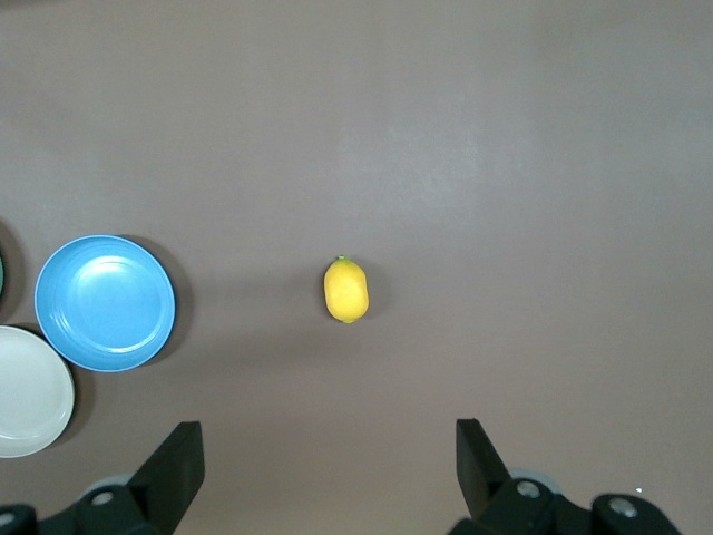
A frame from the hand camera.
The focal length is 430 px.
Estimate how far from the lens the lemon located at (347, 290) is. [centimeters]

57.8

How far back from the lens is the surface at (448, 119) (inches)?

24.0

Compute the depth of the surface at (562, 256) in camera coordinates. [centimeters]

63.0

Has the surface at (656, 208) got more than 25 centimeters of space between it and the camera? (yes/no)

yes

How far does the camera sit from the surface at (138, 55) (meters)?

0.600

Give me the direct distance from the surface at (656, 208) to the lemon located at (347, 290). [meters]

0.466

